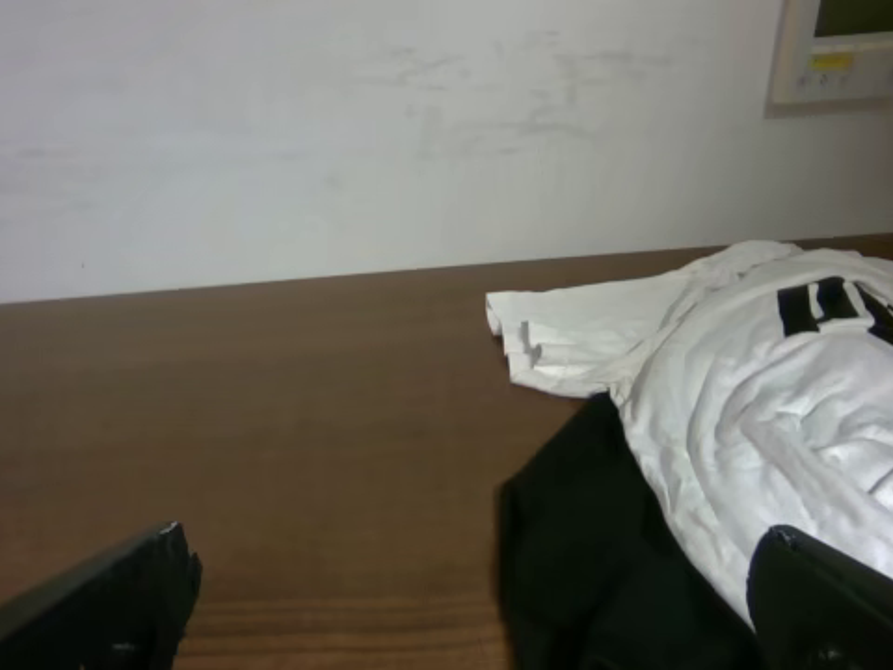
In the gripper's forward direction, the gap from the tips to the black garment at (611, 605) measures 11.0 cm.
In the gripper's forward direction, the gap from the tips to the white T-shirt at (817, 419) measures 21.2 cm.
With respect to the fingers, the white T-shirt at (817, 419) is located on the right.
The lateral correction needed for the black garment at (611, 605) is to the right.
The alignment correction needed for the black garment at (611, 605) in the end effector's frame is 5.8 cm right and 13.7 cm down.
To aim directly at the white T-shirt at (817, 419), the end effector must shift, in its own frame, down.
